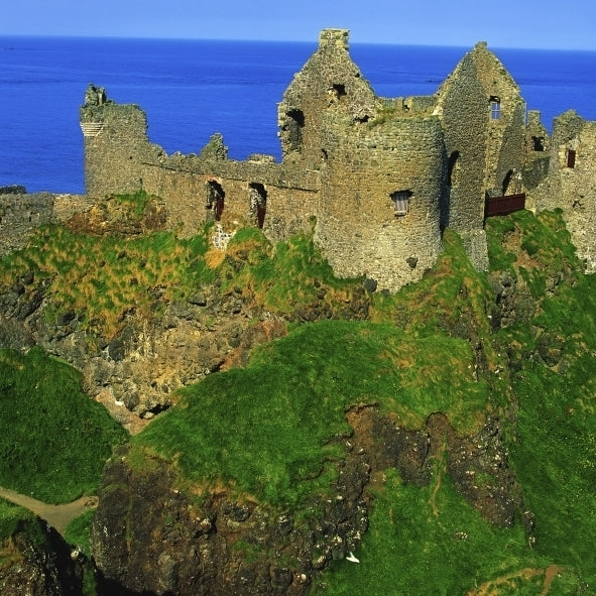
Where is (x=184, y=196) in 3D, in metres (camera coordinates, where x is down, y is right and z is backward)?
(-3.64, -4.07, -38.51)

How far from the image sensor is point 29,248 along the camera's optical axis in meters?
39.9

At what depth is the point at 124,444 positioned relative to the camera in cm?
2909

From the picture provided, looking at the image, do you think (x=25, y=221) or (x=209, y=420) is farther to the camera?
(x=25, y=221)

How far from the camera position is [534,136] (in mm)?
38758

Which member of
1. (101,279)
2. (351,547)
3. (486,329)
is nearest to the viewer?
(351,547)

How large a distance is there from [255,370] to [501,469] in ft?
23.1

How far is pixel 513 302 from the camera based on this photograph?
35336 mm

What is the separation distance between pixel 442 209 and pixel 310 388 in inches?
316

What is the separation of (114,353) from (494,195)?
14324mm

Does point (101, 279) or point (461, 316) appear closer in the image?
point (461, 316)

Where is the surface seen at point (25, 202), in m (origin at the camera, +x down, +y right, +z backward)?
(-3.55, -10.07, -40.00)

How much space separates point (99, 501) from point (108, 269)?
12.9 metres

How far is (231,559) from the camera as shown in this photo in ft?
87.4

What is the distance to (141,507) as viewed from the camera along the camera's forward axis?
2733cm

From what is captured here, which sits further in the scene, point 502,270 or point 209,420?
point 502,270

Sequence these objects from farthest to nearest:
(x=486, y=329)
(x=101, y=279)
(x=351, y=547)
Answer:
1. (x=101, y=279)
2. (x=486, y=329)
3. (x=351, y=547)

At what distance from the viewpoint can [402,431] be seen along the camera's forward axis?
28.4 metres

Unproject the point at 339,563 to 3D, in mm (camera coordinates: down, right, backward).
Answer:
(6536, 1026, -27010)

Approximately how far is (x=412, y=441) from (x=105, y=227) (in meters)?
16.6

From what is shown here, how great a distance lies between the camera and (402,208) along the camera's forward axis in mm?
31357

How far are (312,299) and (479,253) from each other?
236 inches

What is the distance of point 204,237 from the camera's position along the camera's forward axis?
3760cm
